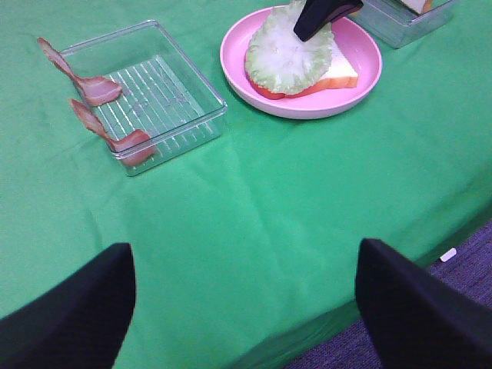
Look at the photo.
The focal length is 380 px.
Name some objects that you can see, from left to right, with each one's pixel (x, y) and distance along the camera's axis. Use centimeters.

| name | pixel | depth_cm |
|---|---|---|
| pink ham slice | [90, 121] | 35.6 |
| pink ham slice | [98, 91] | 48.5 |
| clear plastic container | [164, 95] | 48.9 |
| bread slice | [340, 74] | 48.5 |
| pink plate | [358, 47] | 52.7 |
| clear plastic container | [390, 21] | 54.1 |

